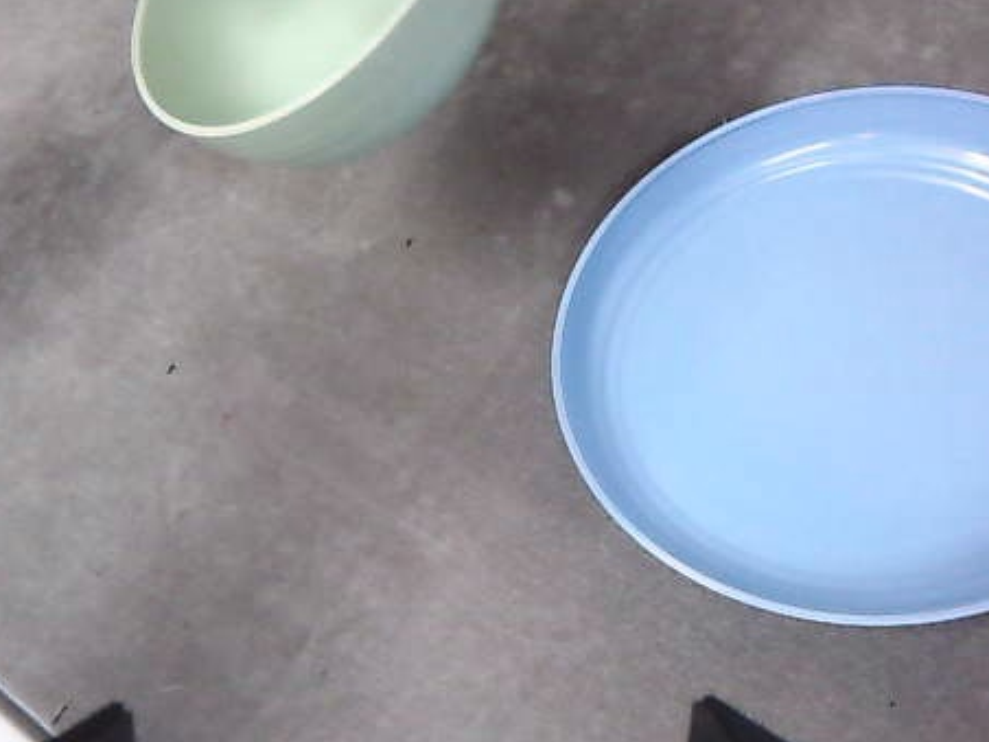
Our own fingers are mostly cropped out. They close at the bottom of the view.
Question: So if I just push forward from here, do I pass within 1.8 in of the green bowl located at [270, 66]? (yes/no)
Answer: no

